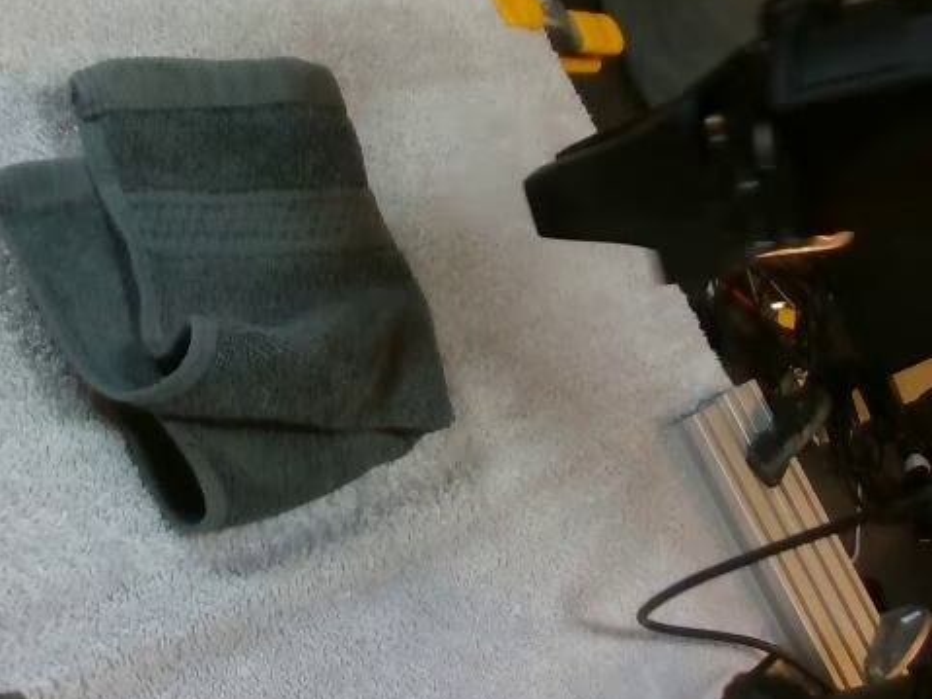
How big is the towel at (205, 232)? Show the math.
Physical span ≈ 17.7 cm
Opposite edges: (121, 60), (332, 490)
Apparent span = √((332 - 121)² + (490 - 60)²) = 479 px
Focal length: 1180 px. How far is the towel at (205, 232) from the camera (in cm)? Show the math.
Depth = focal length × physical span / apparent span = 1180 × 17.7 / 479 = 43.6 cm
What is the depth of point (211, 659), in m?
0.391
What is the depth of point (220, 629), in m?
0.398
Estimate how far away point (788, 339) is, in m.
1.301
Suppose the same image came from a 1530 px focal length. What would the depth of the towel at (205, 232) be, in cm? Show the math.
Depth = focal length × physical span / apparent span = 1530 × 17.7 / 479 = 56.5 cm
